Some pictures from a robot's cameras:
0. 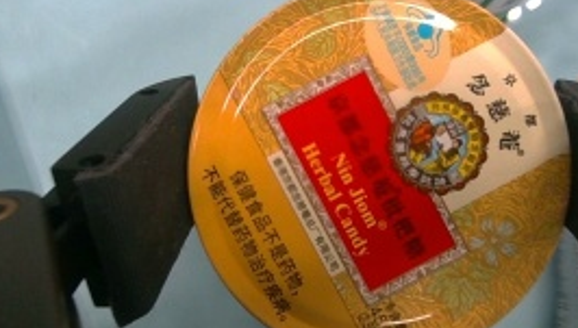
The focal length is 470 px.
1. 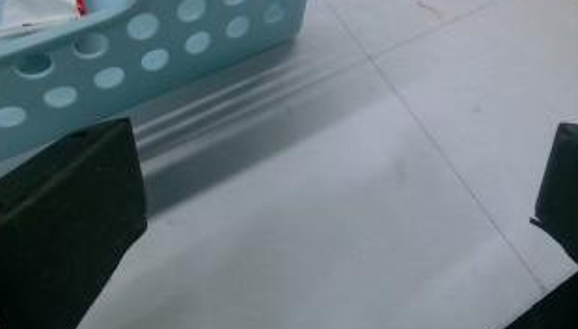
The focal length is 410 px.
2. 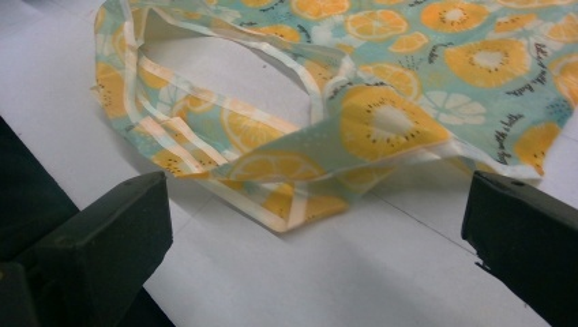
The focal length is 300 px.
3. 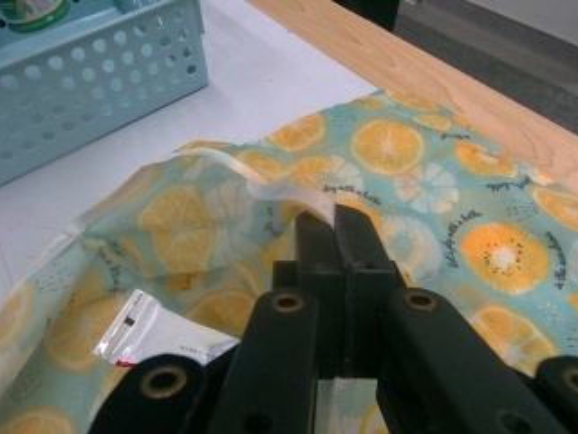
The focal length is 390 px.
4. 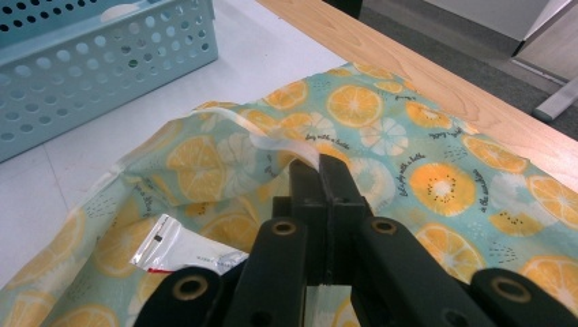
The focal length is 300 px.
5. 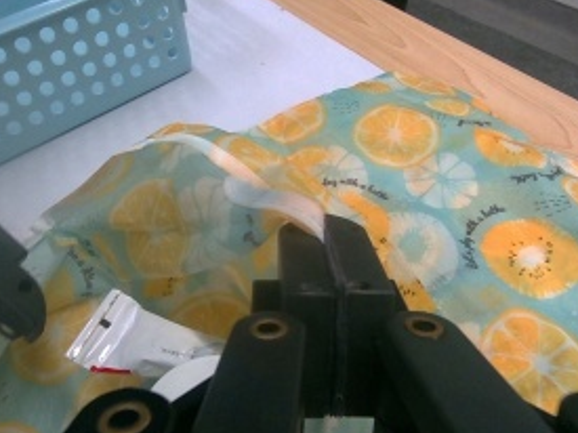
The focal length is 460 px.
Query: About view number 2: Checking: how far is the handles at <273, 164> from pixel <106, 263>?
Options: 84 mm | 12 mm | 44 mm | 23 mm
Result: 84 mm
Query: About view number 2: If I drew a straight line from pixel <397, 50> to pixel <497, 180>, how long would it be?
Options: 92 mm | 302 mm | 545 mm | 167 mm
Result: 167 mm
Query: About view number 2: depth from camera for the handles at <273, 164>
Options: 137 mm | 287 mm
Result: 137 mm
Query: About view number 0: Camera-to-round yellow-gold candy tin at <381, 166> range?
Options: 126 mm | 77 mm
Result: 77 mm
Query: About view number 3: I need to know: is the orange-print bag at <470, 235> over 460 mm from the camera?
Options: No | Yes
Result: No
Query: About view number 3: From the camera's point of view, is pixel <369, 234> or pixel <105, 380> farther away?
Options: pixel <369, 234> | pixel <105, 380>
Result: pixel <105, 380>
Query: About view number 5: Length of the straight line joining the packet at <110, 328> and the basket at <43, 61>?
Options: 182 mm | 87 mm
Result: 182 mm
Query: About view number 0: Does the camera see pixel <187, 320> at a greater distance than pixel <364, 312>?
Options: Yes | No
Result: Yes
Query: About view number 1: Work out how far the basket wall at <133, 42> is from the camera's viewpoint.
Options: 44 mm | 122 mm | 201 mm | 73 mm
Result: 122 mm
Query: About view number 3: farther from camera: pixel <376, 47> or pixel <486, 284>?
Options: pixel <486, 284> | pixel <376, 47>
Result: pixel <376, 47>
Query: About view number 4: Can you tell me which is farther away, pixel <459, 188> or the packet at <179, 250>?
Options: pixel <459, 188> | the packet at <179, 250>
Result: pixel <459, 188>
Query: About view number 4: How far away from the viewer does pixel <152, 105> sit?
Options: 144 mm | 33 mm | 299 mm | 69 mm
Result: 299 mm
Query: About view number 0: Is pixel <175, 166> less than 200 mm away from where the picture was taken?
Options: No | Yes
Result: Yes
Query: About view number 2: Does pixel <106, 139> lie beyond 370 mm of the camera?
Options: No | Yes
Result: No
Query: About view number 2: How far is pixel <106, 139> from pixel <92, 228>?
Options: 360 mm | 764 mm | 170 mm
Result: 170 mm
